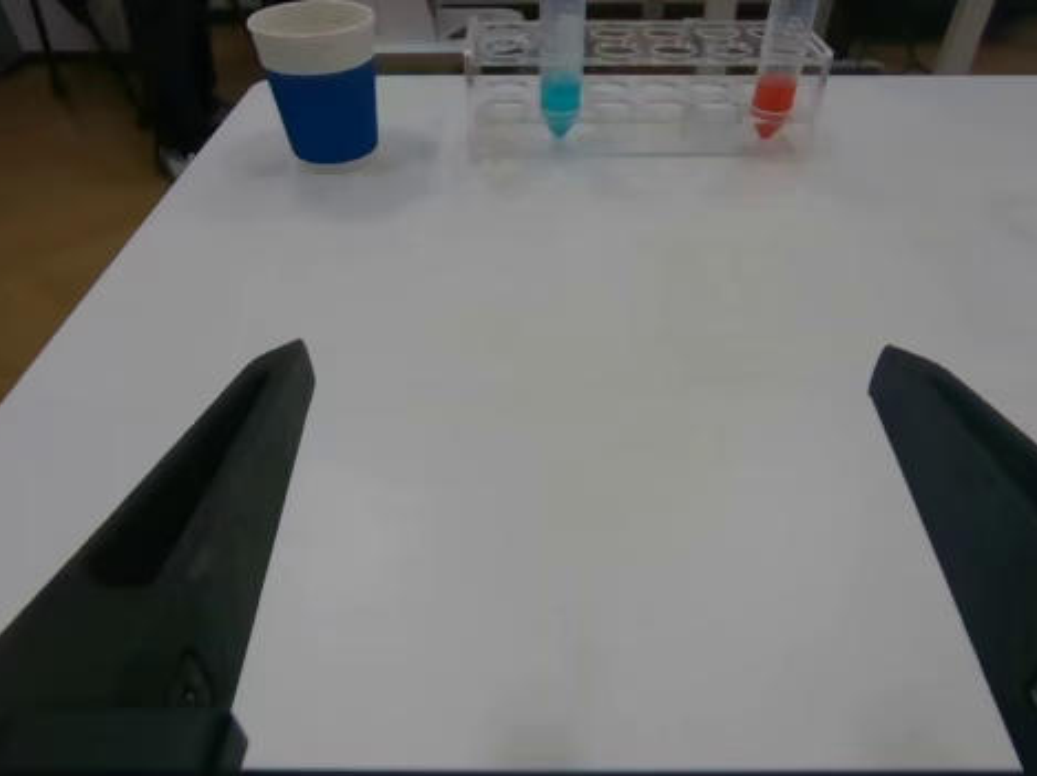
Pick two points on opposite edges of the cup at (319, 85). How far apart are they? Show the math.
True span ≈ 6.4 cm
Edges: (269, 86), (373, 84)
Span in pixels = √((373 − 269)² + (86 − 84)²) = 104 px
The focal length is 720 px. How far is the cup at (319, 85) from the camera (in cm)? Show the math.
Distance from the camera = focal length × true span ÷ span in pixels = 720 × 6.4 ÷ 104 = 44.3 cm
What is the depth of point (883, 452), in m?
0.30
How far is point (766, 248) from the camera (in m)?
0.42
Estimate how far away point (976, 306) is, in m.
0.38
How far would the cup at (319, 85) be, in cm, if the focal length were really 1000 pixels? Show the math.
Distance from the camera = focal length × true span ÷ span in pixels = 1000 × 6.4 ÷ 104 = 61.5 cm
